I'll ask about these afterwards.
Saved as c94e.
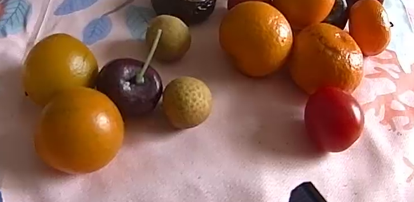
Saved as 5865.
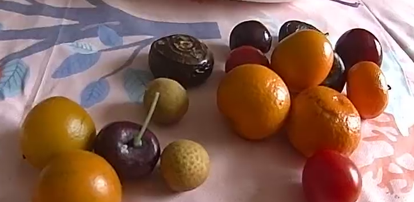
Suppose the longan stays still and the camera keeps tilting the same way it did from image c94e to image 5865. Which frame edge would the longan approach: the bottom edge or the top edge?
the bottom edge
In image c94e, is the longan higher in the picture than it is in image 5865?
yes
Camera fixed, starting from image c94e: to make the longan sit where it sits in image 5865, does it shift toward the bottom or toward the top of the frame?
toward the bottom
